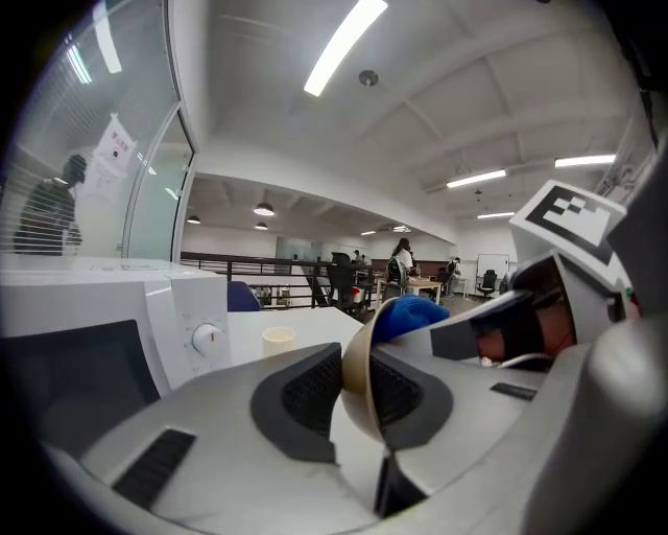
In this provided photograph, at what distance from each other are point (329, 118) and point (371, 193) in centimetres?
160.9

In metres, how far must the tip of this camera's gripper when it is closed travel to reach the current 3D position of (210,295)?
0.182

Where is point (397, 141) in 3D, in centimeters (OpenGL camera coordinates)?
(103.9, 235.0, -251.0)

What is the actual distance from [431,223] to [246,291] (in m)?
4.884

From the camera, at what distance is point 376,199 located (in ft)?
10.245

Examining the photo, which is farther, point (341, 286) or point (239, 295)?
point (341, 286)

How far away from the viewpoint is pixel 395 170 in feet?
11.137

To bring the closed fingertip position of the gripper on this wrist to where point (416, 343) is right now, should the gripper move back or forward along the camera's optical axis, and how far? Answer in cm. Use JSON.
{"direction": "back", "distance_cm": 3.3}

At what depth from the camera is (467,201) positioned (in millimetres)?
3848

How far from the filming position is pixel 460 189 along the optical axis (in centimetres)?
340.2

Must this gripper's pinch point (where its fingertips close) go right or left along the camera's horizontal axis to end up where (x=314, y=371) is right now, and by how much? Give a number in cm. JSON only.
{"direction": "left", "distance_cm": 2.3}

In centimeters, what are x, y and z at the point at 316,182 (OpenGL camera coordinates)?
(-43.6, 134.1, -242.1)

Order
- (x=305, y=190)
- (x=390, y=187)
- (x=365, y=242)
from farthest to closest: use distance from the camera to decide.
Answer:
(x=365, y=242)
(x=390, y=187)
(x=305, y=190)

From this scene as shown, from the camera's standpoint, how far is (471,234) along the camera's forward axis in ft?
15.573

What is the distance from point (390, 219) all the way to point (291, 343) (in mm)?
3538

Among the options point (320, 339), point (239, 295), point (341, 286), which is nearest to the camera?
point (320, 339)

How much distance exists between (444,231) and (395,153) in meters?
3.276

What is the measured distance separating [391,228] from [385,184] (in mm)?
1784

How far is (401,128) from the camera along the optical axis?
7.095ft

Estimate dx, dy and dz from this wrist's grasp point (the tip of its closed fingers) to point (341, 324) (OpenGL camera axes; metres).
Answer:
(-0.014, -0.215, -0.553)

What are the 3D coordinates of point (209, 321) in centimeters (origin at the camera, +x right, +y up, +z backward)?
(-16.8, -7.3, -15.6)

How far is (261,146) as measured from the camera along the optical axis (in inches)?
74.36

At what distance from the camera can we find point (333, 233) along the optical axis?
504.3 cm

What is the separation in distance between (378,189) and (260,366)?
3589mm

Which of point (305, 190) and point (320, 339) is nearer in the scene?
point (320, 339)

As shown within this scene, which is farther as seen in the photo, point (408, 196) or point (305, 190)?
point (408, 196)

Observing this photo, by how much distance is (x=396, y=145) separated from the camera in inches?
103.66
